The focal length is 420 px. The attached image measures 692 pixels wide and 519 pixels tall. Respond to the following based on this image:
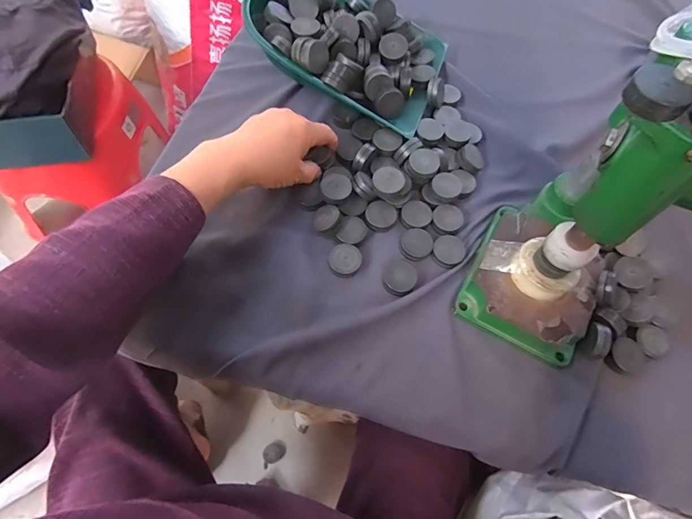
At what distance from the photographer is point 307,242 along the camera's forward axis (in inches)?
16.75

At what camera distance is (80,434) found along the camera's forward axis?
0.409m

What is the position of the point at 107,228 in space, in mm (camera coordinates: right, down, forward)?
(-171, -22, 300)

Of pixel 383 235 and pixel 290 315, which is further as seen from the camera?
pixel 383 235

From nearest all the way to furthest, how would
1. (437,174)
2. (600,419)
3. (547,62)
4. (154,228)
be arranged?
1. (154,228)
2. (600,419)
3. (437,174)
4. (547,62)

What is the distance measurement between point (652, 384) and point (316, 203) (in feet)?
1.198

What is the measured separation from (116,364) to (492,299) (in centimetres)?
38.1

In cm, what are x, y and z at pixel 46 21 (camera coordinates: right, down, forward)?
(-46.3, -36.8, 64.6)

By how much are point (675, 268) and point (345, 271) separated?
1.134 feet

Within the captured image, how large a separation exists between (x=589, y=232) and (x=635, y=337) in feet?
0.509

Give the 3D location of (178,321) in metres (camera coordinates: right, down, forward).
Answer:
(-0.154, 0.057, 0.383)

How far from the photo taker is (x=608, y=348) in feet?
1.228

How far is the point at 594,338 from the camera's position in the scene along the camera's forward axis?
38.3 centimetres

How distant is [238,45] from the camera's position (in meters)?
0.551

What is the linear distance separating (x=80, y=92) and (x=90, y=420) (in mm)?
619

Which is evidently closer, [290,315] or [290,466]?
[290,315]

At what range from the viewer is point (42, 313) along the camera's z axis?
0.897ft

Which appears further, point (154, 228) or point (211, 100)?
point (211, 100)

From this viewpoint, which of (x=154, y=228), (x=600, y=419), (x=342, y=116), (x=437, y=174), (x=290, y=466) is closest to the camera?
(x=154, y=228)

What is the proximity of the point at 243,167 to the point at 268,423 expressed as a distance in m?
0.608

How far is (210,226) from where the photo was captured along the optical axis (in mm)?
429

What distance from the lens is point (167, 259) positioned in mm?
344

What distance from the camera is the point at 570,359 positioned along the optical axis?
39.3cm
